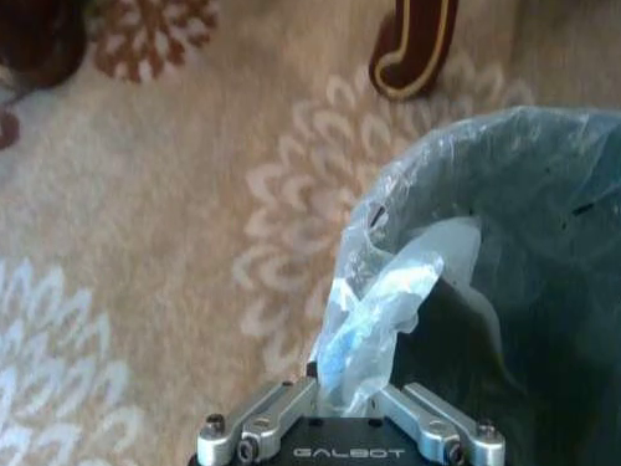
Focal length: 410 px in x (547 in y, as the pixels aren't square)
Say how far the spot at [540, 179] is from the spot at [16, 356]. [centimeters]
54.9 centimeters
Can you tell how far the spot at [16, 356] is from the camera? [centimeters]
47.0 centimeters
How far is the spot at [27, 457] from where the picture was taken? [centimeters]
42.9 centimeters
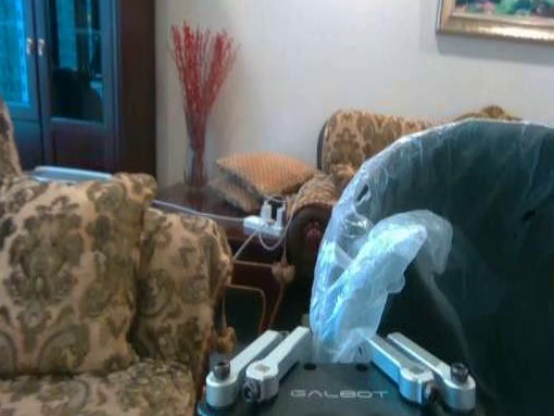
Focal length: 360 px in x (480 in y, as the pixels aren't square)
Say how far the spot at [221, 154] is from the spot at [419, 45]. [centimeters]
136.9 centimeters
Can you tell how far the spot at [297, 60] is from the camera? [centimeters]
221.1 centimeters
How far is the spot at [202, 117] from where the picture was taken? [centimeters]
217.9 centimeters
